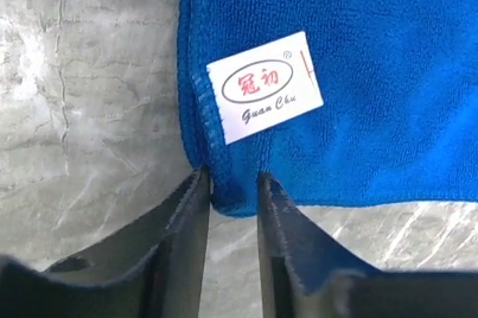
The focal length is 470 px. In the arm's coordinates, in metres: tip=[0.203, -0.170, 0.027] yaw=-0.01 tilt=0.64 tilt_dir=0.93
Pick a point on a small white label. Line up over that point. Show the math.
Small white label: at (265, 86)
Going straight down, the gripper lands at: (221, 167)
Error right in the picture: about 0.017 m
Error up in the picture: about 0.026 m
Picture right, in the arm's axes = (cos(yaw), sin(yaw)) = (cos(-0.01), sin(-0.01)) = (1.000, -0.010)
Picture up, in the arm's axes = (-sin(yaw), cos(yaw)) = (0.010, 1.000)
Move = error right * picture right + error up * picture up = 0.017 * (1.000, -0.010) + 0.026 * (0.010, 1.000) = (0.017, 0.026) m
Goal = tip + move = (0.203, -0.170) + (0.017, 0.026) = (0.220, -0.144) m
Length of the move = sqrt(0.017^2 + 0.026^2) = 0.031 m
Lined up before moving (within 0.02 m)? 0.031 >= 0.02, so no
